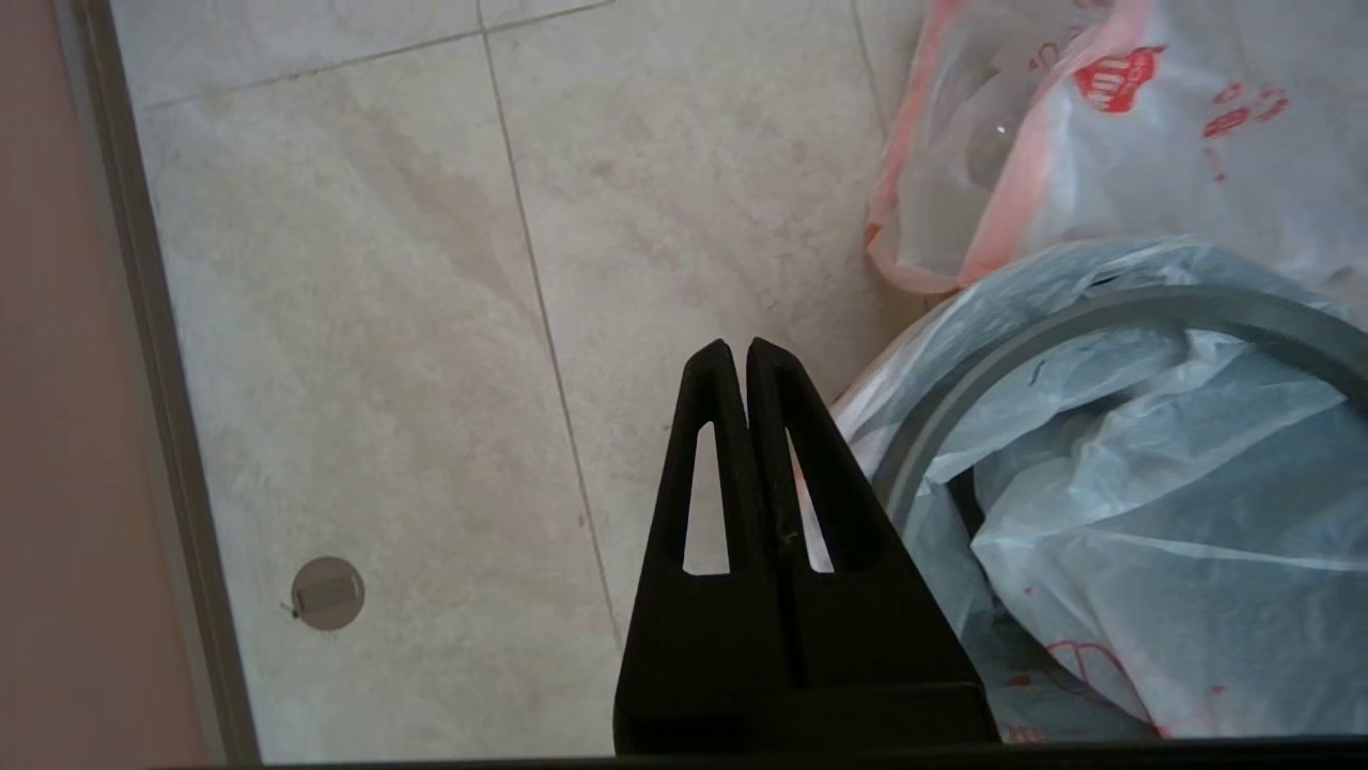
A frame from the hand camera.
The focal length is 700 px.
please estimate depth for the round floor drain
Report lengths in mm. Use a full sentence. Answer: Relative to the camera, the round floor drain sits at a depth of 579 millimeters.
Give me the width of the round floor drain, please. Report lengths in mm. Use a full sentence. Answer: In reality, the round floor drain is 64 millimeters wide.
